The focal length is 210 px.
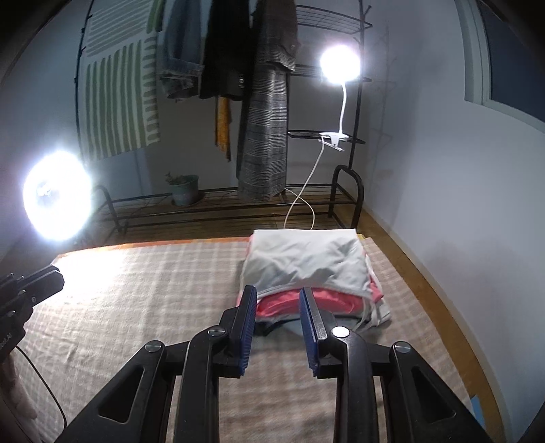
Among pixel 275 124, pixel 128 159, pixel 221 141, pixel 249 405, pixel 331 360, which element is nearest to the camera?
pixel 331 360

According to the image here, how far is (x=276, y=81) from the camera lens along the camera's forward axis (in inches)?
21.65

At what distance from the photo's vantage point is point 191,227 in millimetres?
1206

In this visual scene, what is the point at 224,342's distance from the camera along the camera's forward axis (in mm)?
73

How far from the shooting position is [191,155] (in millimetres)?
1344

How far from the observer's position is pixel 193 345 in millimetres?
67

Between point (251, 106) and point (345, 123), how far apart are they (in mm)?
1012

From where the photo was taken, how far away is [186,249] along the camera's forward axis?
535 mm

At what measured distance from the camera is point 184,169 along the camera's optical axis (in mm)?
1398

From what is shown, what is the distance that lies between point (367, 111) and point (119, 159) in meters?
1.920

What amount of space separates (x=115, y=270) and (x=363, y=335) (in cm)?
62.0

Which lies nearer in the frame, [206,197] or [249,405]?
[249,405]

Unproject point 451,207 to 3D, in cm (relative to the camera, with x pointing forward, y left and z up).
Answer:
(70.3, -81.2, 13.2)

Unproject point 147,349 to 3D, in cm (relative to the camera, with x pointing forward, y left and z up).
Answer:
(6.1, 4.9, -4.3)

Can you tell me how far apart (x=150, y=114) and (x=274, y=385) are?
103.0cm

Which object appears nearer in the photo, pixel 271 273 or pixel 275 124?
pixel 271 273

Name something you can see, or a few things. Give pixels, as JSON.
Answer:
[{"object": "wall", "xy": [459, 204]}]

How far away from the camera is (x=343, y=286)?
34.6 cm
